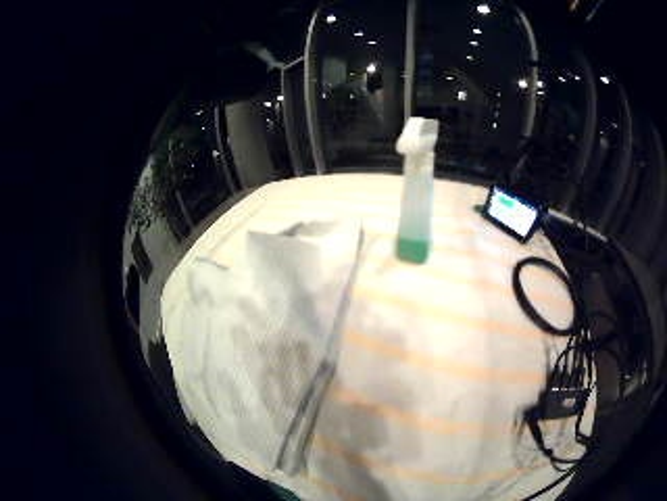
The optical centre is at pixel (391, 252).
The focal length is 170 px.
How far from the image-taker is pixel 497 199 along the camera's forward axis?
304mm

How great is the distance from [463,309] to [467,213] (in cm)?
24.4

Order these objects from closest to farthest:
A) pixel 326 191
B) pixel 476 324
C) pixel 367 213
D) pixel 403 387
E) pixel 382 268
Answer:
1. pixel 403 387
2. pixel 476 324
3. pixel 382 268
4. pixel 367 213
5. pixel 326 191

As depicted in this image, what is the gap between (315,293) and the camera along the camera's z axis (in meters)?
0.212

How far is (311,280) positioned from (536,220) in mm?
411

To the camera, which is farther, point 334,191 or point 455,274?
point 334,191

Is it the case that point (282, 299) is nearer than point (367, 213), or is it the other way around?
point (282, 299)

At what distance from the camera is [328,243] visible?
28.2 centimetres

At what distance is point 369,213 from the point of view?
0.381 meters

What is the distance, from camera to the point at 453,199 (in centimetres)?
41.8

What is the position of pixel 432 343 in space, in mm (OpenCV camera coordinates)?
(50, 109, 183)

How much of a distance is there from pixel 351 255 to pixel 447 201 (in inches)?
11.26

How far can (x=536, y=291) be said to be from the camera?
220 mm

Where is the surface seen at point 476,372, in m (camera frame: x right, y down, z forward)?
(0.100, 0.141, 0.151)

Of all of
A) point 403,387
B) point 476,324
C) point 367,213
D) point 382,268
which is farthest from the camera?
point 367,213

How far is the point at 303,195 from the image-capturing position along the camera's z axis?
0.499 metres

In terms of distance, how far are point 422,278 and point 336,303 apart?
0.127 m

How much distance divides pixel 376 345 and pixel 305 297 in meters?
0.110

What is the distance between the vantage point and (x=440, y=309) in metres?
0.213

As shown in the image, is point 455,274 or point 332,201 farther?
point 332,201

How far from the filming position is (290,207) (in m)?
0.437

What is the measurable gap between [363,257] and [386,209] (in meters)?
0.158

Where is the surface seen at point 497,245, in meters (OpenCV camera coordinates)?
(0.208, -0.014, 0.294)
